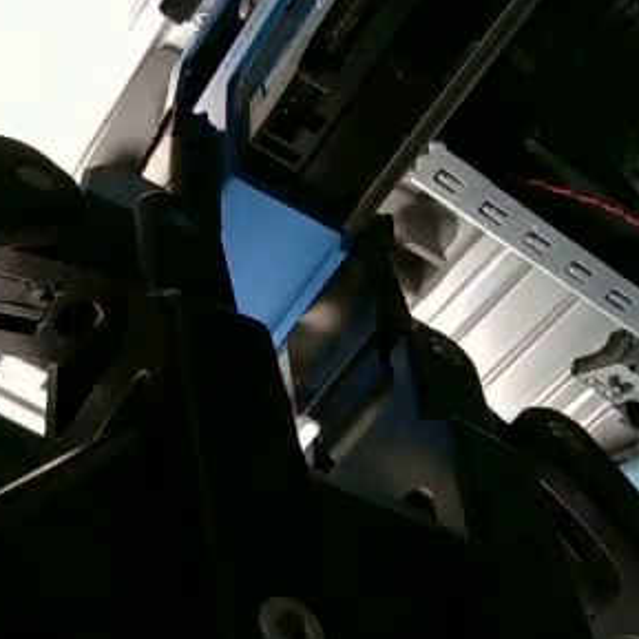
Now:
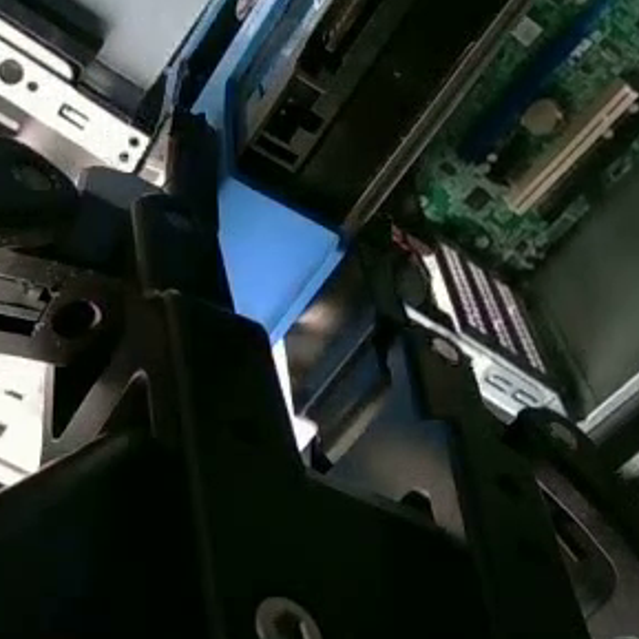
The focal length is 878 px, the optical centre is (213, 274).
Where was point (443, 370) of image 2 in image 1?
on the gripper
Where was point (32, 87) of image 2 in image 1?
hidden
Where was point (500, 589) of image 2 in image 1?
on the gripper
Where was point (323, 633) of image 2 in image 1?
on the gripper
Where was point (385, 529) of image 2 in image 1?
on the gripper
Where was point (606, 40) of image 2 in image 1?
out of view
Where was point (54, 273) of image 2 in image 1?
on the gripper
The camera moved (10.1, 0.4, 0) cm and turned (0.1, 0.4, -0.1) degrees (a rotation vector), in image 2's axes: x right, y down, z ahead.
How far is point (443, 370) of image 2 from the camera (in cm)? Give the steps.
Same point in image 1: it moves with the camera, so can't triangulate
Depth ≈ 12.0 cm
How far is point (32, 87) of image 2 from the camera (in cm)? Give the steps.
Same point in image 1: hidden, so can't triangulate
Depth ≈ 30.6 cm
